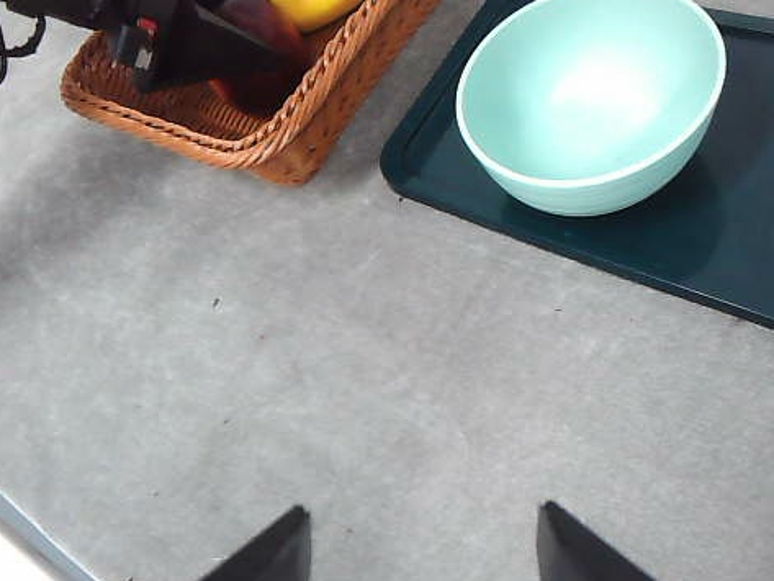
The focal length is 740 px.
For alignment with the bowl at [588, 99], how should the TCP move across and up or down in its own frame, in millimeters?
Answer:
right by 88 millimeters / up by 55 millimeters
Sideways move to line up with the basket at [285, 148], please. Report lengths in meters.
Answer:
left by 0.071 meters
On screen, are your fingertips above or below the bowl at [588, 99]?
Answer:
below
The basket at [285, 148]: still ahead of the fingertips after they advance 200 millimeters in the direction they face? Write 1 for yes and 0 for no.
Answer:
1
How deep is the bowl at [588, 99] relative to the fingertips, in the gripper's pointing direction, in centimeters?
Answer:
about 30.5 centimeters
